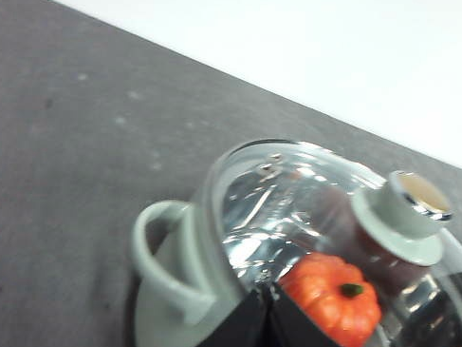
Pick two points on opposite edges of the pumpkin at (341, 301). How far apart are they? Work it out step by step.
Real span: about 7.4 cm
Endpoints: (300, 259), (373, 333)
Apparent span = sqrt((373 - 300)^2 + (333 - 259)^2) = 104 px
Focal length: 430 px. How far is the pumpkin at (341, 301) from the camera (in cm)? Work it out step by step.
Distance = focal length * real span / apparent span = 430 * 7.4 / 104 = 30.6 cm
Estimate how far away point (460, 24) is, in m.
0.848
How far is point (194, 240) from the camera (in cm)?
24.7
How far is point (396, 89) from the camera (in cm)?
93.2
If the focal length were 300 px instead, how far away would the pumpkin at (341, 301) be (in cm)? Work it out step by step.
Distance = focal length * real span / apparent span = 300 * 7.4 / 104 = 21.3 cm
